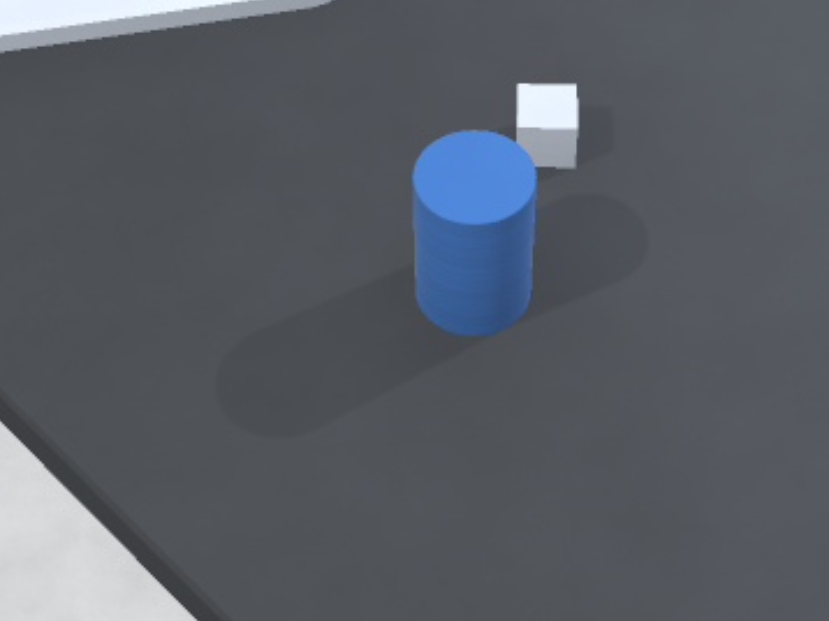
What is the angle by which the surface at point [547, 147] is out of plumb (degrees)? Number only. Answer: 0
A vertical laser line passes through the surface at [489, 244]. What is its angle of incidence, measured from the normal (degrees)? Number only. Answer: 90
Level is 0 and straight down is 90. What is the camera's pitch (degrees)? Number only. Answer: 54
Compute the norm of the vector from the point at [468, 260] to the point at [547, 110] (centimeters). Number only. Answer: 10.9
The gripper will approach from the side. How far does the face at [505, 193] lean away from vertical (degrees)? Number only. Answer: 90
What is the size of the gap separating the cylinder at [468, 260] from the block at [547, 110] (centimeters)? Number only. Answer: 4.6
